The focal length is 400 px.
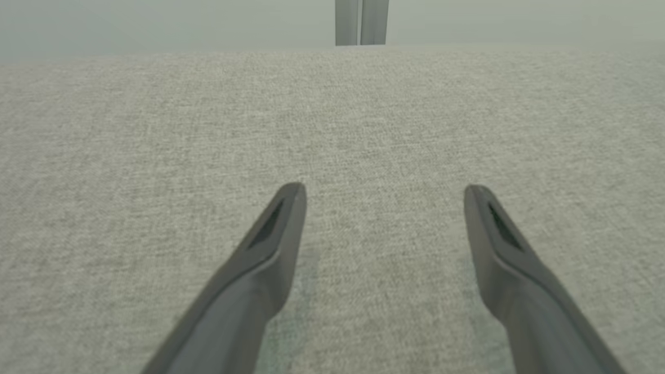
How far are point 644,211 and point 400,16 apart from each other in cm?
50.5

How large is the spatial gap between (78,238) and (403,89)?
5.88 inches

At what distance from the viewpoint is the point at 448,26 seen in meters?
0.580

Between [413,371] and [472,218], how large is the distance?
0.037m

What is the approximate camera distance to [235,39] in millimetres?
547

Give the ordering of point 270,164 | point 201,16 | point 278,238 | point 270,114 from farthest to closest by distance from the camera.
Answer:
point 201,16 → point 270,114 → point 270,164 → point 278,238

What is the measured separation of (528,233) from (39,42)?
0.610 m

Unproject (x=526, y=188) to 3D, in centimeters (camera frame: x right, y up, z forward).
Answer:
(6.9, 0.0, 13.6)

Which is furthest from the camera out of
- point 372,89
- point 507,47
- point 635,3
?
point 635,3

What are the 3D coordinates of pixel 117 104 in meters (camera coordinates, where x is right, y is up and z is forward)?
(-0.097, 0.037, 0.188)

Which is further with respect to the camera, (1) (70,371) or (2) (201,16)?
(2) (201,16)

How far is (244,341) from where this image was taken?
7.3cm

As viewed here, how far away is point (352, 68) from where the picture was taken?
22.3 centimetres

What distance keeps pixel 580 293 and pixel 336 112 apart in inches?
4.73

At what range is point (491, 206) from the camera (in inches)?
3.56

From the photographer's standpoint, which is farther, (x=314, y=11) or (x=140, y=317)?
(x=314, y=11)

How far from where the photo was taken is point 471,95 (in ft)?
0.635

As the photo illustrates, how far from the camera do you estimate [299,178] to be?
0.468ft

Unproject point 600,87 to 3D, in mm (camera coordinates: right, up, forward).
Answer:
(145, 54, 201)

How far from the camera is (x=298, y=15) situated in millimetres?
541

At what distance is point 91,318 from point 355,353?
6.5 cm

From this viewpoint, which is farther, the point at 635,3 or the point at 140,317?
the point at 635,3

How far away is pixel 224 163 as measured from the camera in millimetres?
149
